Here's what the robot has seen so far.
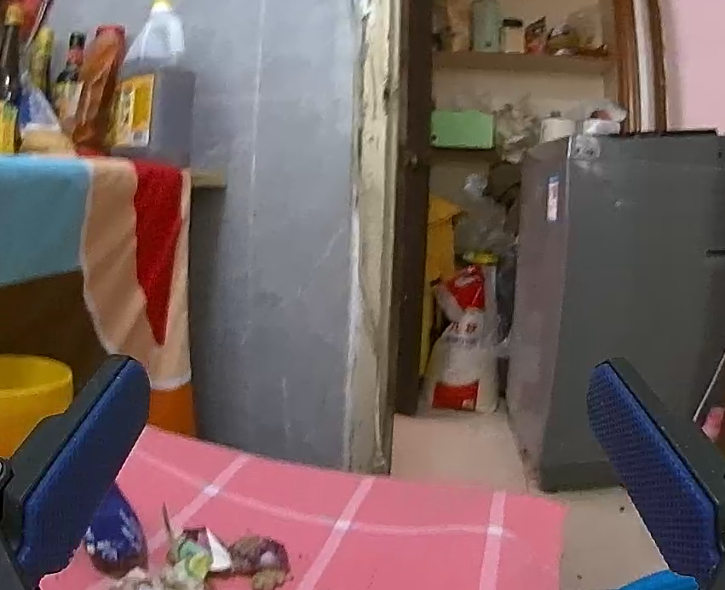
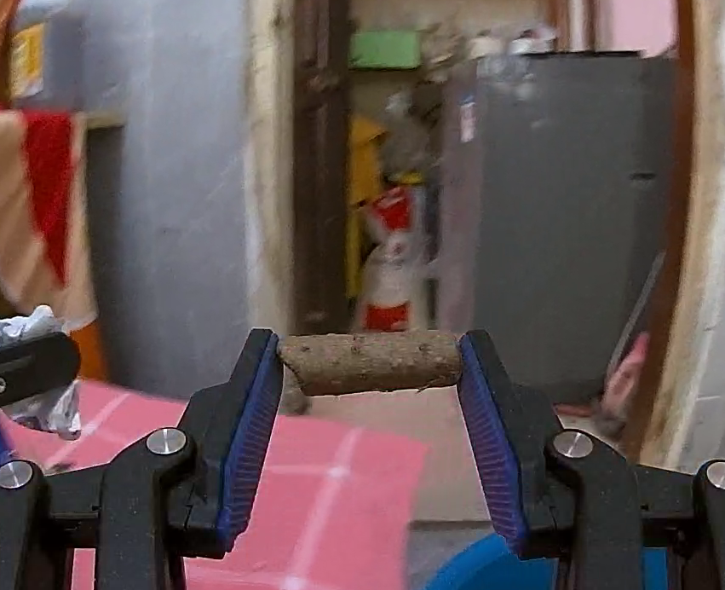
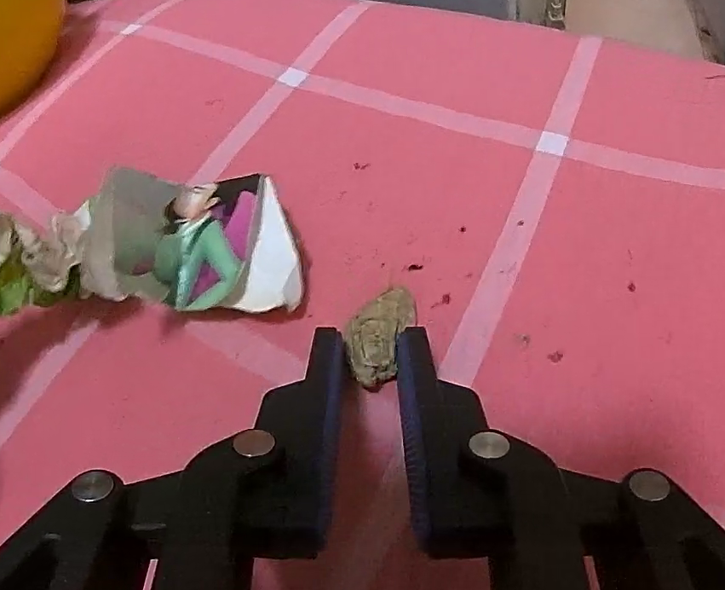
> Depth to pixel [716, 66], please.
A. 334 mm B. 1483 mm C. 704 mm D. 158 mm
D
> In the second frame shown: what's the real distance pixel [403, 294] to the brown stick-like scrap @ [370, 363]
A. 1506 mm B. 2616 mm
A
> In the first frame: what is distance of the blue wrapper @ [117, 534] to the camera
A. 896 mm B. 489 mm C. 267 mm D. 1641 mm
C
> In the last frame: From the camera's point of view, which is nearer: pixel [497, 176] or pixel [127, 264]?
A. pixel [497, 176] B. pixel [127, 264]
B
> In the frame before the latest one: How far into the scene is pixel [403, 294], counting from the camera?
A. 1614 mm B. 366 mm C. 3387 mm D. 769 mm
A
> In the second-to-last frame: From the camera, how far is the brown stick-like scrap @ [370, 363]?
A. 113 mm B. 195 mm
A
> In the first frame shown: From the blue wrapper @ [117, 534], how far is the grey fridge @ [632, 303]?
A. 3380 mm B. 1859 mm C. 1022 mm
C
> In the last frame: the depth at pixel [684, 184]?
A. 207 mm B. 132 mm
B
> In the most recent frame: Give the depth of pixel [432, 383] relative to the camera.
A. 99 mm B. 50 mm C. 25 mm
A
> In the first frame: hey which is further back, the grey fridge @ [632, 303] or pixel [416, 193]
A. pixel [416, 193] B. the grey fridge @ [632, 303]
A
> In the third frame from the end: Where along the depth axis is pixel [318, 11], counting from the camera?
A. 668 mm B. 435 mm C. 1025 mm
A
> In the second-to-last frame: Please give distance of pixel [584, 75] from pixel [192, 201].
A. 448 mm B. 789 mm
B
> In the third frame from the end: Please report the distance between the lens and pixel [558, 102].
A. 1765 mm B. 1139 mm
A
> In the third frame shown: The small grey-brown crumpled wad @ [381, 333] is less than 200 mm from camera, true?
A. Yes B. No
A
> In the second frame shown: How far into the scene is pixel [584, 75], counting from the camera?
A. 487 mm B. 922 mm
B
